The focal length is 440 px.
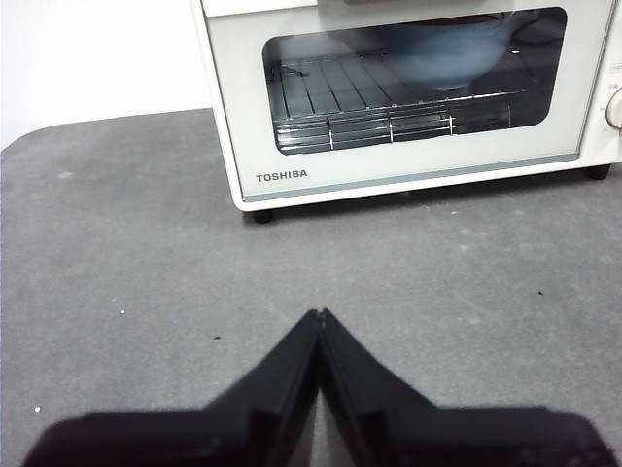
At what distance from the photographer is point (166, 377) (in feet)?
0.864

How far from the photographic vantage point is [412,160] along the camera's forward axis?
1.204ft

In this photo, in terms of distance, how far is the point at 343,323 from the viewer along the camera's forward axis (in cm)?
28.7

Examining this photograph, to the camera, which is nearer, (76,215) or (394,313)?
(394,313)

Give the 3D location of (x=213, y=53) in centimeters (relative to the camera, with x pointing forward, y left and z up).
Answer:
(30.4, 7.2, 12.4)

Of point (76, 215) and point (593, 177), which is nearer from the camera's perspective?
point (593, 177)

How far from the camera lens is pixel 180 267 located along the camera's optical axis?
0.354 meters

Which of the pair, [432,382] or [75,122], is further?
[75,122]

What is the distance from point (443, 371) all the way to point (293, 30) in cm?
23.9

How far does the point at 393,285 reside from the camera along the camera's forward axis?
314 millimetres

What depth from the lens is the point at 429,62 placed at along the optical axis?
1.074 feet

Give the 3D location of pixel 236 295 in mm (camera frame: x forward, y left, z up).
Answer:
(319, 59, -44)

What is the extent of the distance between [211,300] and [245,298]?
25mm

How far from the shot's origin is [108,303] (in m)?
0.325

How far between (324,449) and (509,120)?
0.285m

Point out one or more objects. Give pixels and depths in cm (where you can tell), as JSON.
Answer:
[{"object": "blue bowl", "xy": [443, 53], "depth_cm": 32.5}, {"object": "oven", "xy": [407, 97]}]

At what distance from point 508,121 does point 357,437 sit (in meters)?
0.344

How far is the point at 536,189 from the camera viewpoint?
0.409 meters
